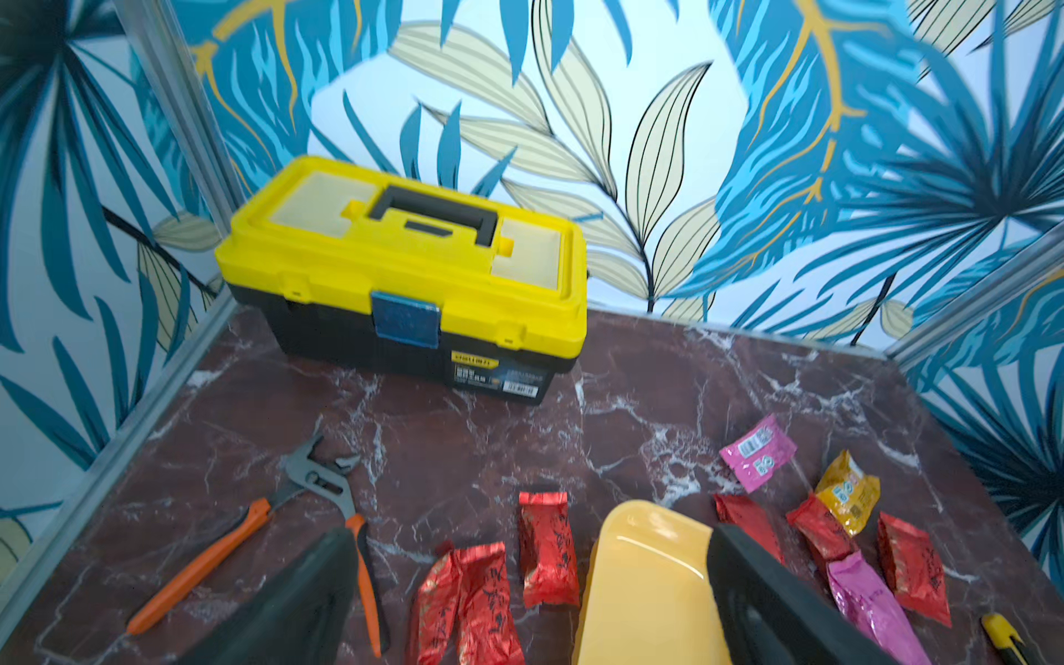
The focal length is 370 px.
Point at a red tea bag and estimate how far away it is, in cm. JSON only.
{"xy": [548, 552], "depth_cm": 33.2}
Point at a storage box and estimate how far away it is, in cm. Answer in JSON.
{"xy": [393, 273], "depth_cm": 32.2}
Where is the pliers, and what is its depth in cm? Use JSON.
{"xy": [312, 476], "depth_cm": 33.6}
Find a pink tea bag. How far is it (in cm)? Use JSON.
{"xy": [762, 449], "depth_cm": 44.2}
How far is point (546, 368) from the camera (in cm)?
38.0
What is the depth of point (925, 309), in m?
0.62
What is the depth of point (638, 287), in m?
0.58
